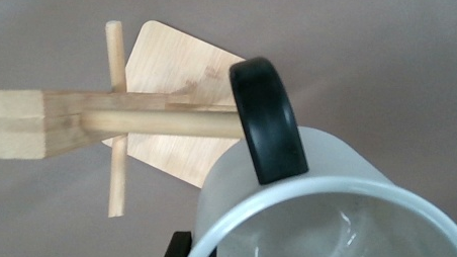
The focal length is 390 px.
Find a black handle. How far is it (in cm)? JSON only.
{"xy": [266, 121], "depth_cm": 11.5}
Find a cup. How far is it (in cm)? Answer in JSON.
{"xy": [344, 216], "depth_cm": 19.8}
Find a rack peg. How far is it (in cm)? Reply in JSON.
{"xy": [164, 123], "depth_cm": 15.6}
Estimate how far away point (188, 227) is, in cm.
48.4
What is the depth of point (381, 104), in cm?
45.4
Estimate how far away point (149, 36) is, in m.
0.47
